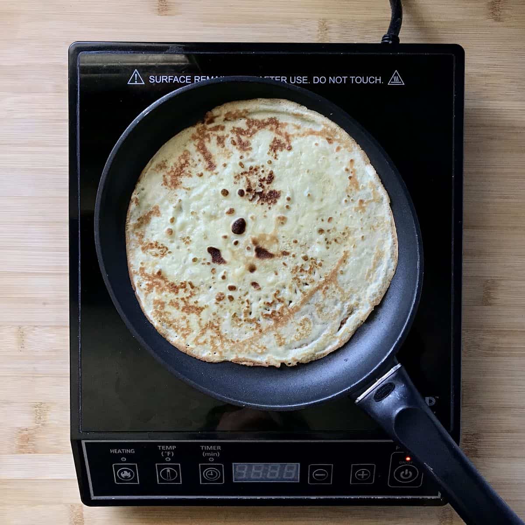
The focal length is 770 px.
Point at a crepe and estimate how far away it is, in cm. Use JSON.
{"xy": [260, 235], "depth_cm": 56.2}
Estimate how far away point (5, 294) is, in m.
0.614
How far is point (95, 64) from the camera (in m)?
0.573
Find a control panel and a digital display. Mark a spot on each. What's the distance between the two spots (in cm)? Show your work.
Control panel: pixel (252, 469), depth: about 59.0 cm
Digital display: pixel (266, 472), depth: about 59.1 cm
Gap in the image plane: about 1.1 cm
Depth gap = 59.1 - 59.0 = 0.1 cm
Straight-line distance = sqrt(gap in the image plane^2 + depth gap^2) = sqrt(1.1^2 + 0.1^2) = 1.1 cm
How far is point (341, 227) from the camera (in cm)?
56.1
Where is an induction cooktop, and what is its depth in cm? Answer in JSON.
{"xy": [191, 423], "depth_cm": 58.2}
